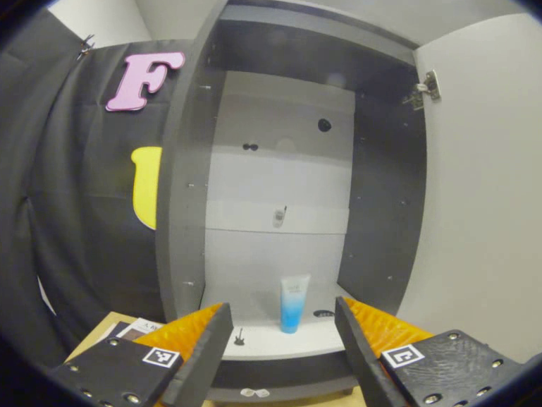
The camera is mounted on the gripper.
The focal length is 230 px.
nearer the camera, the point at (189, 99) or the cabinet at (284, 170) = point at (189, 99)
depth to the booklet at (136, 327) (centimetres) = 53.6
depth of the small dark fitting at (239, 339) (centimetres) = 33.9
